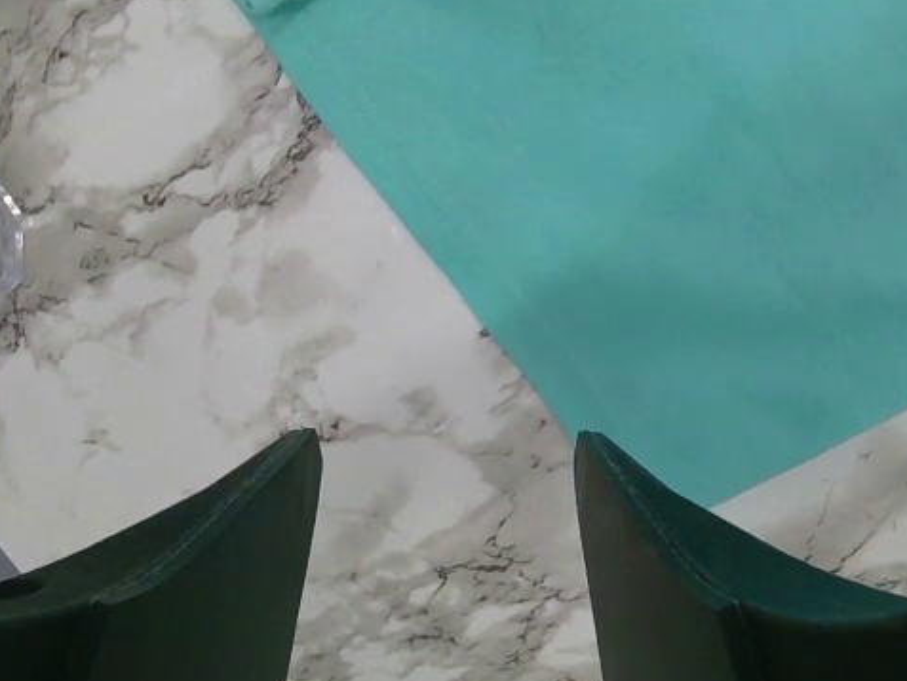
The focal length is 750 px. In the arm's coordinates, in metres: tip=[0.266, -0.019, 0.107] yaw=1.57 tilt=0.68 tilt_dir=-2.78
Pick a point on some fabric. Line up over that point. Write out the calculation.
Fabric: pixel (731, 149)
Where the gripper would land: (534, 345)
Offset right in the picture ≈ 0.055 m
Offset up in the picture ≈ 0.059 m
Picture right, in the arm's axes = (cos(yaw), sin(yaw)) = (cos(1.57), sin(1.57)) = (0.001, 1.000)
Picture up, in the arm's axes = (-sin(yaw), cos(yaw)) = (-1.000, 0.001)
Move = offset right · picture right + offset up · picture up = 0.055 · (0.001, 1.000) + 0.059 · (-1.000, 0.001) = (-0.059, 0.055) m
New position = tip + move = (0.266, -0.019) + (-0.059, 0.055) = (0.207, 0.036) m
Distance to move = √((-0.059)² + 0.055²) = 0.081 m
Lined up before moving (within 0.02 m)? 0.081 ≥ 0.02, so no
